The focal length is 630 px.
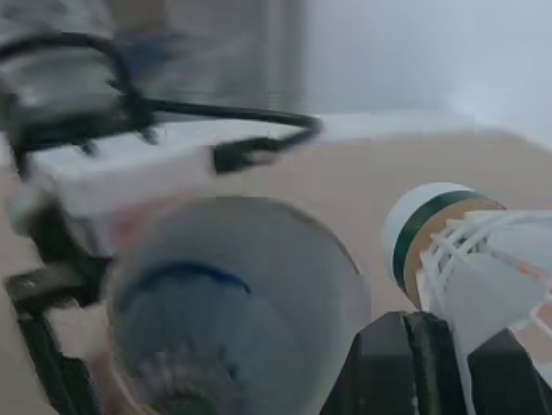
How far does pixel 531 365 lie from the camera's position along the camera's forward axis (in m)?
0.068

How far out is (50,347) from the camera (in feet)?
0.861

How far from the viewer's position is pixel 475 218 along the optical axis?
101 millimetres

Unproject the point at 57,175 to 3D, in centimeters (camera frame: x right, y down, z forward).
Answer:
(-6.7, -0.9, 21.3)

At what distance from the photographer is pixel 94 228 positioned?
22.3cm

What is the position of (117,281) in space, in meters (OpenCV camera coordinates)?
(-0.051, 0.025, 0.216)

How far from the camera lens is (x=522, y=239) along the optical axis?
97mm

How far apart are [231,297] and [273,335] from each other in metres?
0.019

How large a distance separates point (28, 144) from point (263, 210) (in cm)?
11.8

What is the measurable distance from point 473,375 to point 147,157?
0.171 metres

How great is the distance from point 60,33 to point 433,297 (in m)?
0.234

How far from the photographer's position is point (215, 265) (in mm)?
219

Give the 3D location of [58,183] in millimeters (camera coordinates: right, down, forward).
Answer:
(-67, -7, 214)

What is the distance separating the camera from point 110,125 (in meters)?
0.285

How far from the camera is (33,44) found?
0.273m

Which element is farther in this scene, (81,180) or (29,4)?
(29,4)

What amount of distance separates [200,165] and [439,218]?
137mm

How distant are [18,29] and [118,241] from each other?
0.108m

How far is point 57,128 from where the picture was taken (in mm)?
275
